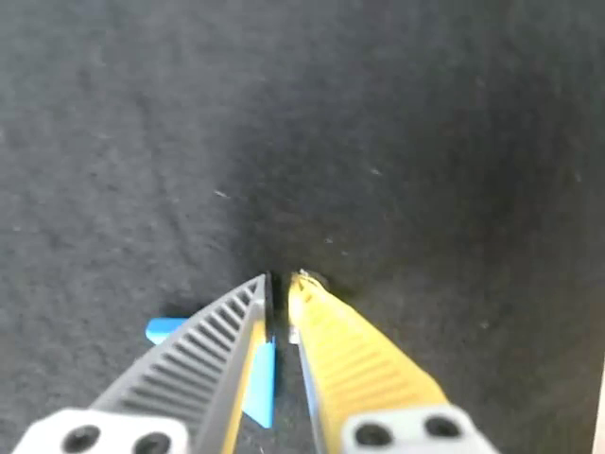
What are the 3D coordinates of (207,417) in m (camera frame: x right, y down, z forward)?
(-0.015, 0.035, 0.078)

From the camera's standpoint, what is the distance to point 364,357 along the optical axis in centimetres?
9.4

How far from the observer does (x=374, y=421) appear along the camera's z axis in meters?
0.073

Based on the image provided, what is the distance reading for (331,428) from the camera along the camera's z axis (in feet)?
0.255

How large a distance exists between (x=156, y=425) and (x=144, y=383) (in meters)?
0.016

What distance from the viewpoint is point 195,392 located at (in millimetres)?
83

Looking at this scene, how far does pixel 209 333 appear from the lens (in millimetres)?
99

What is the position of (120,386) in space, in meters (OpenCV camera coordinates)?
(-0.033, 0.032, 0.084)

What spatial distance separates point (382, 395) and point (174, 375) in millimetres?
41

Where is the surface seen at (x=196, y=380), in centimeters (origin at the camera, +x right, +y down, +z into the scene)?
(-1.9, 3.2, 8.6)

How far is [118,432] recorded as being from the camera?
69 mm

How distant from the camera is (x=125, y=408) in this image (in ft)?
0.261

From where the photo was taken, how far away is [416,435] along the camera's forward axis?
71 millimetres

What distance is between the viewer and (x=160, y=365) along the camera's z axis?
0.291 ft
